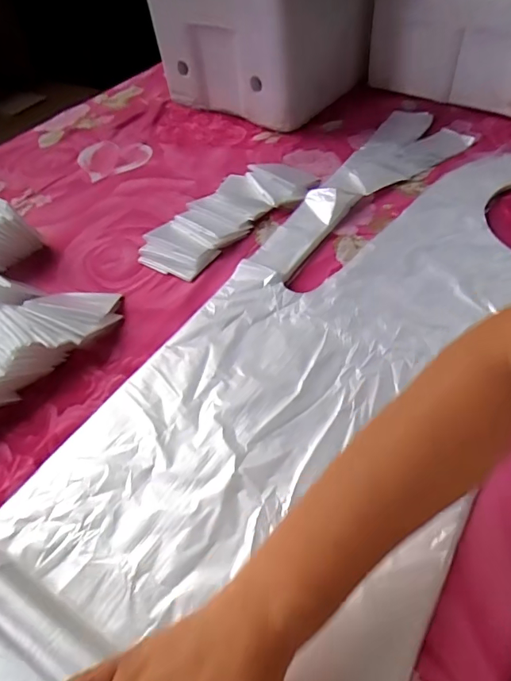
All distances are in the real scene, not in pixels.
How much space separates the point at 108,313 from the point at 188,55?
516 mm

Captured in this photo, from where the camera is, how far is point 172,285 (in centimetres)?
54.8

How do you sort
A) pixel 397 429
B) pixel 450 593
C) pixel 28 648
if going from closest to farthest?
pixel 397 429
pixel 28 648
pixel 450 593

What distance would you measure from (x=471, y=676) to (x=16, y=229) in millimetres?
611

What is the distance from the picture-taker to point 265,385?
43.6cm

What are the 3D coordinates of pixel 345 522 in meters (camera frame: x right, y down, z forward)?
(0.048, 0.097, 0.250)

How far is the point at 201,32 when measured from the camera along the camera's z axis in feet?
2.34

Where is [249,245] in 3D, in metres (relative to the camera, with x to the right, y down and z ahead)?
(-0.007, -0.117, 0.580)

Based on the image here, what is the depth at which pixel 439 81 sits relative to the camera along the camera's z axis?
0.75m

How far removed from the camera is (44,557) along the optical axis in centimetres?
34.8

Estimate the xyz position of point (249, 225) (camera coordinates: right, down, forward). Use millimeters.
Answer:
(-8, -146, 594)

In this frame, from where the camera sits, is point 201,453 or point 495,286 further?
point 495,286

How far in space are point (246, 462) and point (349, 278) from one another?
0.783 ft

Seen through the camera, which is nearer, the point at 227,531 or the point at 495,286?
the point at 227,531

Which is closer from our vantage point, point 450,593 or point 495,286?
point 450,593

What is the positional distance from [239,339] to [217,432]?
0.354ft

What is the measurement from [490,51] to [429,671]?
0.77 m

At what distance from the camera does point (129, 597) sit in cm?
32.6

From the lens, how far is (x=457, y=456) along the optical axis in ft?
0.81

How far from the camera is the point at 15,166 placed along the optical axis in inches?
29.52

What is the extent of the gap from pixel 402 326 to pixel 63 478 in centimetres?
34.1

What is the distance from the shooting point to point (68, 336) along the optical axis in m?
0.47

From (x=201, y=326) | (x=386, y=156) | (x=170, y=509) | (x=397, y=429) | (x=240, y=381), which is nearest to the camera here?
(x=397, y=429)
